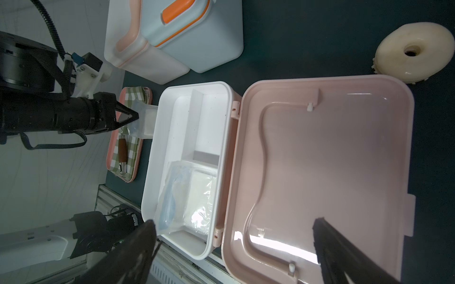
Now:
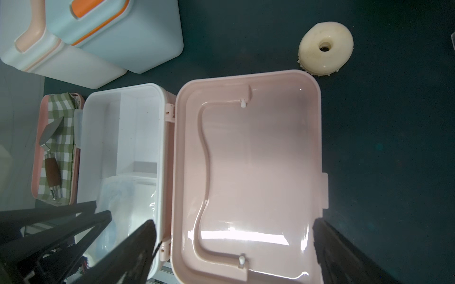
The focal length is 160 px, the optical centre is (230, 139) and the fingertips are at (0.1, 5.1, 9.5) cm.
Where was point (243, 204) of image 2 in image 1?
[299, 211]
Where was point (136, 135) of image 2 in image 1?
[198, 127]
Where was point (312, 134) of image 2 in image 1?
[397, 149]
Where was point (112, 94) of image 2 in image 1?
[184, 89]
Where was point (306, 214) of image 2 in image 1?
[379, 238]
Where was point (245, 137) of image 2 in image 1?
[310, 142]
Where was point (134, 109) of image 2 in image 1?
[199, 104]
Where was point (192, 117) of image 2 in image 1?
[254, 116]
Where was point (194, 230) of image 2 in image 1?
[245, 226]
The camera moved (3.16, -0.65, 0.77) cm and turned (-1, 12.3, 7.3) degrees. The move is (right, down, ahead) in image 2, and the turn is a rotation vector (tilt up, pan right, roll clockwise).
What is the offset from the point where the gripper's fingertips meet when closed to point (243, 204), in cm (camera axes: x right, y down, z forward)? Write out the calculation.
Match in image 1: (299, 211)
Lens distortion: small
With the camera's turn undone = (299, 211) rotated by (1, -12.3, -7.3) degrees = (268, 196)
Shift in x = 268 - 243 = 25 px
Pixels from centre = 268 - 230 = 38 px
Depth = (focal length × move right - pixels from centre × move ahead) / shift = (160 × 3.16 - 38 × 0.77) / 25 = (505.6 - 29.26) / 25 = 476.34 / 25 = 19.1 cm
Right of the camera ≈ 1.5 cm
Down from the camera ≈ 7.2 cm
From the fingertips = (right, down, depth) - fingertips = (1.5, 7.2, 19.1) - (0.1, 5.1, 9.5) = (1.4, 2.1, 9.6) cm
Between the fingers? no
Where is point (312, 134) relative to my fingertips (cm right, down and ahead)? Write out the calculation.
Match in image 1: (397, 149)
Lens distortion: small
With the camera's turn undone = (397, 149) rotated by (1, -12.3, -7.3) degrees = (337, 129)
Shift in x = 337 - 312 = 25 px
Pixels from centre = 337 - 230 = 107 px
Depth = (focal length × move right - pixels from centre × move ahead) / shift = (160 × 3.16 - 107 × 0.77) / 25 = (505.6 - 82.39) / 25 = 423.21 / 25 = 16.9 cm
Right of the camera = (x - centre x) × depth / focal length = (312 - 230) × 16.9 / 160 = 8.7 cm
Down from the camera = (y - centre y) × depth / focal length = (134 - 139) × 16.9 / 160 = -0.5 cm
From the fingertips = (right, down, depth) - fingertips = (8.7, -0.5, 16.9) - (0.1, 5.1, 9.5) = (8.6, -5.6, 7.4) cm
Between the fingers? no
